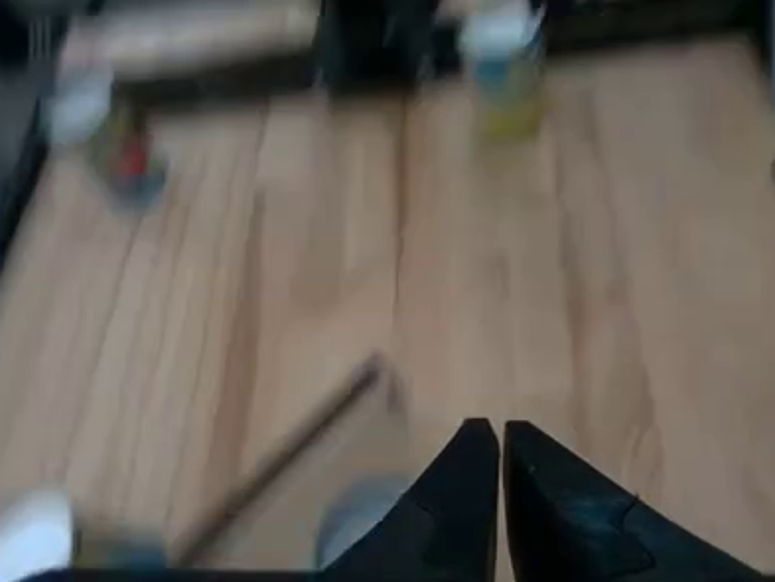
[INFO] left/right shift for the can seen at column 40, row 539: 243 mm to the left
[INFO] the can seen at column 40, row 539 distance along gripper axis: 202 mm
